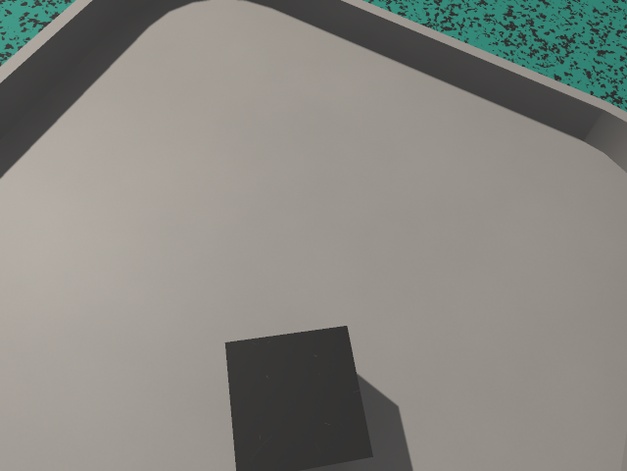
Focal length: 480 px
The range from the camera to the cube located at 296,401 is 0.120 metres.
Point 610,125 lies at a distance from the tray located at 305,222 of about 0.134 metres.
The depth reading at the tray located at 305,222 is 0.180 metres.
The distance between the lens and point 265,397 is 0.119 metres.
